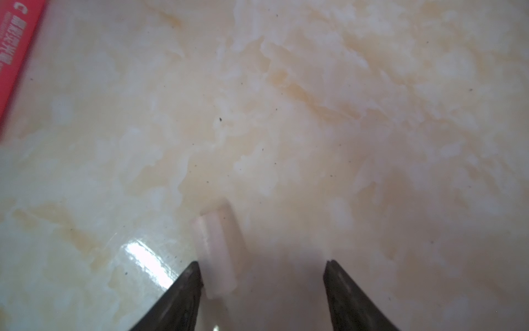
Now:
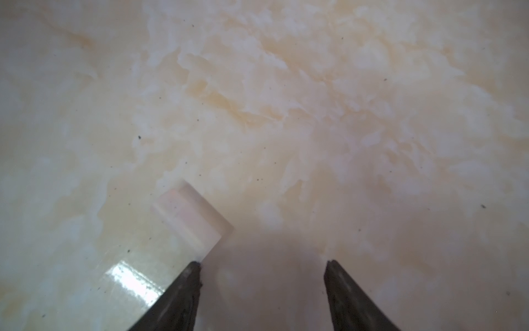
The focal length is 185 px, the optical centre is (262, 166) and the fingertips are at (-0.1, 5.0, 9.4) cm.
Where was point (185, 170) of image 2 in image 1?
[261, 157]
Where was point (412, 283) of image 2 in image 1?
[484, 305]
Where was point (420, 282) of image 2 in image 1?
[492, 306]
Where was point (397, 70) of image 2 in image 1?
[485, 81]
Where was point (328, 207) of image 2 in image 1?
[400, 214]
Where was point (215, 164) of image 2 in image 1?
[290, 154]
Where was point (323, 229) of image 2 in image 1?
[393, 236]
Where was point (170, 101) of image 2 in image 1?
[250, 88]
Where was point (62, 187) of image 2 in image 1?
[147, 157]
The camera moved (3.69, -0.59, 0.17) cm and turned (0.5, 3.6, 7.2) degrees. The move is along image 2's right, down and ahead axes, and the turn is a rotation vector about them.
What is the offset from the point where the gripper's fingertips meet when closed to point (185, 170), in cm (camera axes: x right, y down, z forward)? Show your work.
Same point in image 1: (261, 157)
Lens distortion: small
With the camera's turn undone = (261, 157) rotated by (-0.5, -3.6, -7.2) degrees = (248, 160)
Disparity in x = 248 - 185 = 63 px
Pixels from centre = 248 - 262 = -14 px
Depth = (focal length × move right - pixels from centre × move ahead) / disparity = (185 × 3.69 - (-14) × 0.17) / 63 = (682.65 - (-2.38)) / 63 = 685.03 / 63 = 10.9 cm
Right of the camera = (x - centre x) × depth / focal length = (185 - 262) × 10.9 / 185 = -4.5 cm
Down from the camera = (y - centre y) × depth / focal length = (170 - 166) × 10.9 / 185 = 0.2 cm
Offset = (right, down, depth) - fingertips = (-4.5, 0.2, 10.9) - (-0.1, 5.0, 9.4) = (-4.4, -4.8, 1.5) cm
Between the fingers? no
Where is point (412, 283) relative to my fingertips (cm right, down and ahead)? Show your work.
Same point in image 1: (484, 305)
Lens distortion: small
With the camera's turn undone = (484, 305) rotated by (-0.5, -3.6, -7.2) degrees = (473, 271)
Disparity in x = 473 - 412 = 61 px
Pixels from centre = 473 - 262 = 211 px
Depth = (focal length × move right - pixels from centre × move ahead) / disparity = (185 × 3.69 - 211 × 0.17) / 61 = (682.65 - 35.87) / 61 = 646.78 / 61 = 10.6 cm
Right of the camera ≈ 8.6 cm
Down from the camera ≈ 6.3 cm
Offset = (right, down, depth) - fingertips = (8.6, 6.3, 10.6) - (-0.1, 5.0, 9.4) = (8.7, 1.3, 1.2) cm
Between the fingers? no
